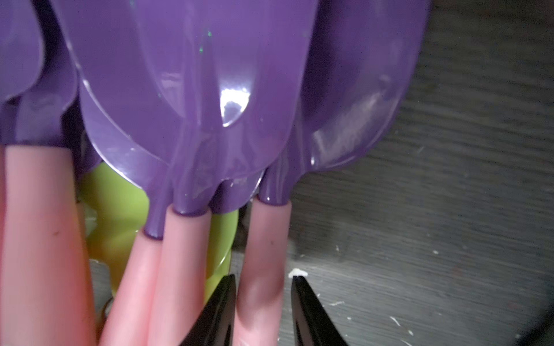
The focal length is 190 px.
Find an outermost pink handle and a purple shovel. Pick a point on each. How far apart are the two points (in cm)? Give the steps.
Outermost pink handle: pixel (262, 275), depth ≈ 8.0 cm
Purple shovel: pixel (193, 77), depth ≈ 6.0 cm
Difference in the image plane ≈ 7.0 cm
Depth difference = 8.0 - 6.0 = 2.0 cm
Distance = √(difference in the image plane² + depth difference²) = √(7.0² + 2.0²) = 7.3 cm
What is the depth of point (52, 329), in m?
0.072
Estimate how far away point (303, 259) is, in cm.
10.5
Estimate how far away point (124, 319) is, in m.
0.083
